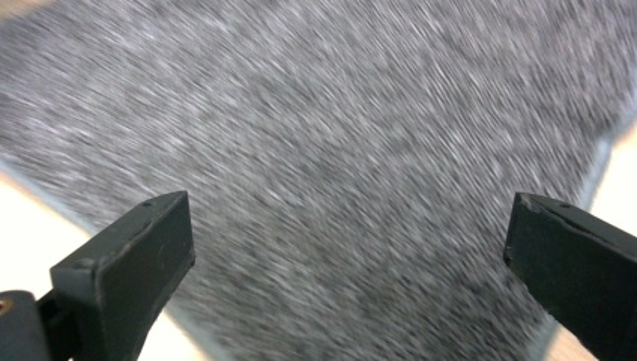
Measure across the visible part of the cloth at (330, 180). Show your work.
Actual size ≈ 23.9 cm
Opposite edges: (20, 180), (597, 180)
Size in the image = 597 - 20 = 577 px
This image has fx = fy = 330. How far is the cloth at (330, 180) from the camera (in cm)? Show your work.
Distance = focal length × actual size / size in the image = 330 × 23.9 / 577 = 13.7 cm
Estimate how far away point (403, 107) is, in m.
0.147
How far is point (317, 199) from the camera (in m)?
0.129
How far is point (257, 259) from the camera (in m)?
0.120
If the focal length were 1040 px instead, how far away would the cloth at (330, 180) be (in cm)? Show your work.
Distance = focal length × actual size / size in the image = 1040 × 23.9 / 577 = 43.1 cm
